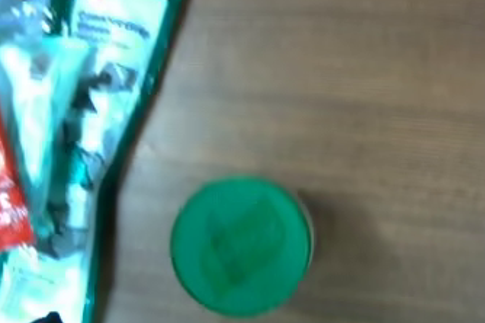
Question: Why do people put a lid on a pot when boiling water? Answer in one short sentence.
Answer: A lid traps heat so the water boils faster.

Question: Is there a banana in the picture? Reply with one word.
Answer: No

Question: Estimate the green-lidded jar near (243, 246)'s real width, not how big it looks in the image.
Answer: 2.6 in

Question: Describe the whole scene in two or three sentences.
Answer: A brown wood-grain surface is seen from above, with a round green-topped container standing near the bottom centre. Shiny plastic packaging in green, white and red lies along the left side. The rest of the surface is mostly bare, and the image is somewhat blurry.

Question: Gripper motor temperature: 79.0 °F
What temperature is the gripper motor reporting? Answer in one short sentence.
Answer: The gripper motor is reporting 79.0 °F.

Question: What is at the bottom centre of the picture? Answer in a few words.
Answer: A container with a round green top

